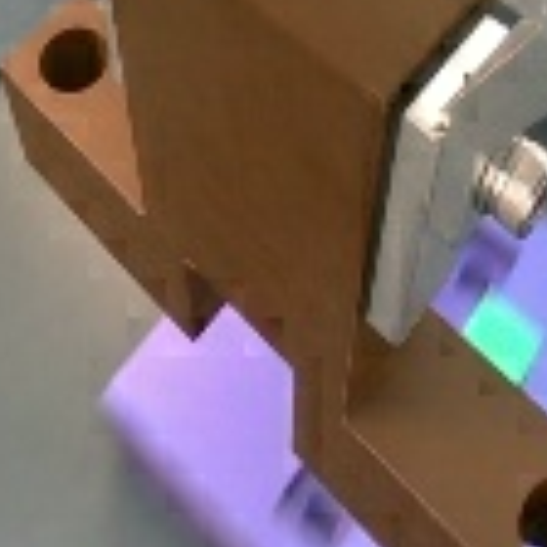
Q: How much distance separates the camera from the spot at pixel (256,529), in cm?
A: About 36.3 centimetres
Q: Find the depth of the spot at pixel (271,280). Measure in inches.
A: About 6.0 inches
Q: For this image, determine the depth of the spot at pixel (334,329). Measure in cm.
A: About 14.4 centimetres
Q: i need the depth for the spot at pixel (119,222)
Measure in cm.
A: About 20.0 centimetres
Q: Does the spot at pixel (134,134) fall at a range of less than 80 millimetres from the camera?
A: No
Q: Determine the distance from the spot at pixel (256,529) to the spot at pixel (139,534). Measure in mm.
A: About 85 millimetres
